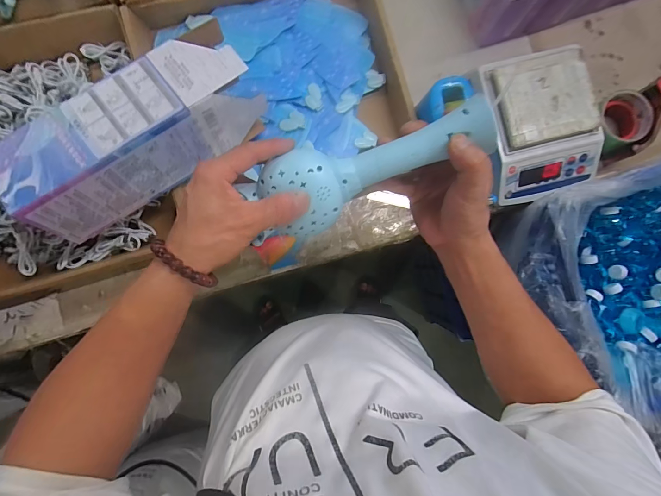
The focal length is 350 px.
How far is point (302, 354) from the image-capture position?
33.9 centimetres

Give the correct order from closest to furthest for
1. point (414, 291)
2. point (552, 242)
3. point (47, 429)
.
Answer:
point (47, 429), point (552, 242), point (414, 291)

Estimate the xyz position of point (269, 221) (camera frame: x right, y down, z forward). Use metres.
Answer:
(-0.049, -0.021, 0.279)

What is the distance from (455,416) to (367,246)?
12.68 inches

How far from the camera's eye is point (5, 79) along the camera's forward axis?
53.1 centimetres

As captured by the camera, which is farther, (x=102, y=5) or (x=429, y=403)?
(x=102, y=5)

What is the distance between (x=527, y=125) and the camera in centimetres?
52.4

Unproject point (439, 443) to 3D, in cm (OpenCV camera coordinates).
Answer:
(7.6, 13.7, 23.6)

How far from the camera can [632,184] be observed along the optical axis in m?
0.518

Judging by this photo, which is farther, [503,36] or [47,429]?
[503,36]

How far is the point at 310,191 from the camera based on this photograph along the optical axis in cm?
29.1

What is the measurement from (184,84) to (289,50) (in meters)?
0.218

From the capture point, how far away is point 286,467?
25.0cm

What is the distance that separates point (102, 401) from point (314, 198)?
225 mm

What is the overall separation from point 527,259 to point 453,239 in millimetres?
290

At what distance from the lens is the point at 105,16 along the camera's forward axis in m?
0.542

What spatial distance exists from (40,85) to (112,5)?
0.158 metres

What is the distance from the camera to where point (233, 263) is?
1.837 feet

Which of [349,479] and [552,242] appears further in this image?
[552,242]

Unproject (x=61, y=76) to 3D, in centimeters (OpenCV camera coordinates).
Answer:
(-40.4, -25.7, 54.1)

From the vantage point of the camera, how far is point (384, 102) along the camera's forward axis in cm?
60.6

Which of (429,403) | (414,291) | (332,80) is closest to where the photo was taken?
(429,403)

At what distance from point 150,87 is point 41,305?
0.392 meters
